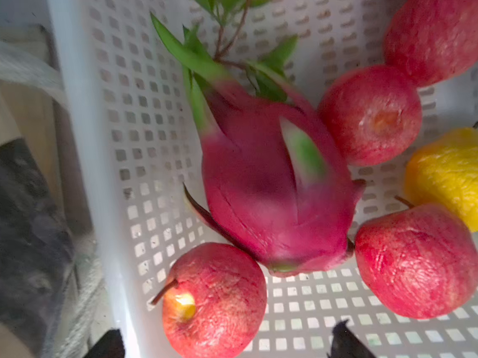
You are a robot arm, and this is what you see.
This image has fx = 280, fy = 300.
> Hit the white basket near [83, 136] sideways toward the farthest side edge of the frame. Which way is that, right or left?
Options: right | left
right
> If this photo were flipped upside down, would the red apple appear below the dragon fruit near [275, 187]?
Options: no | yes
no
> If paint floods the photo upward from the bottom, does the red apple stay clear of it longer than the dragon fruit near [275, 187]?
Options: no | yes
no
